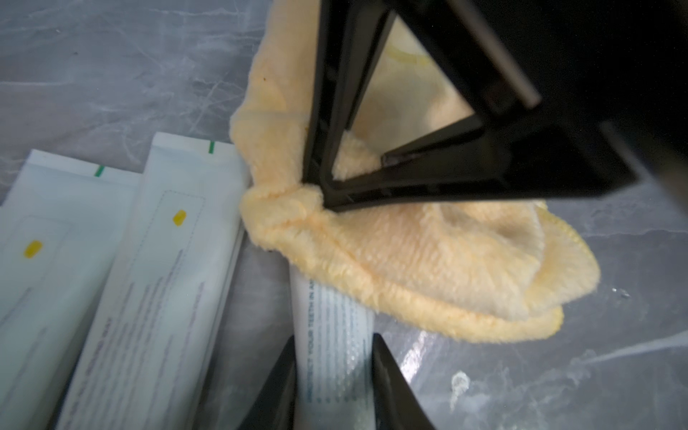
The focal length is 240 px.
what depth is point 65,109 at
Answer in cm. Answer: Approximately 11 cm.
How far does the yellow cloth located at 427,268 lie from the point of view of this shot (cm)? Answer: Approximately 7 cm.
Does the white toothpaste tube located at 332,321 lie beyond 19 cm of the camera? Return a boolean. Answer: False
Am I right that point 317,411 is closer to the camera than point 240,234, or not? Return a boolean. Answer: True
What depth would a depth sensor at the camera report for point 186,340 (cm)? Answer: Approximately 9 cm.
How far does point 353,236 lie from the point of view of this shot (cm)? Answer: Approximately 8 cm.
How much is the distance from the white toothpaste tube located at 332,321 to the yellow cloth located at 427,268 (cm)? Answer: Approximately 3 cm.
